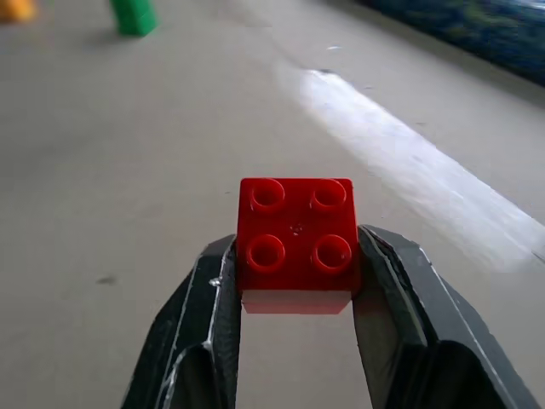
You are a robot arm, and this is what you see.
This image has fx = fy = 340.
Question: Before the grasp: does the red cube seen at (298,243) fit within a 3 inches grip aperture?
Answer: yes

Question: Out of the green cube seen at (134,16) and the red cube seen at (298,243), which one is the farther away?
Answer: green cube

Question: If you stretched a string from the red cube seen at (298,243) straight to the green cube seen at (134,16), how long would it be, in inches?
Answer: 13

